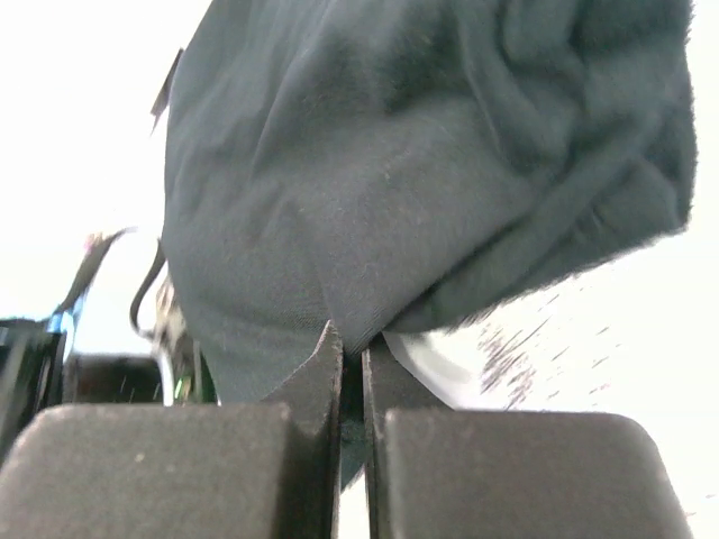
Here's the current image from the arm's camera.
Question: What distance separates the spot at x=330, y=261 from the spot at x=611, y=261? I need it in cm.
Answer: 7.2

Question: Please report the distance between the lens and the spot at x=330, y=261. I need it in cm.
Answer: 12.9

Question: distance from camera to the spot at x=611, y=261? I need it in cm.
Answer: 9.8

Question: What depth would a depth sensor at the camera report for the spot at x=499, y=35? I need it in cm.
Answer: 10.8

Question: please estimate depth for the spot at x=84, y=385
I need it in cm.
Answer: 23.1

Question: How far back from the lens is the spot at x=226, y=330? I need it in cm.
Answer: 17.1

Question: The spot at x=663, y=252 closer than the spot at x=220, y=299?
Answer: yes

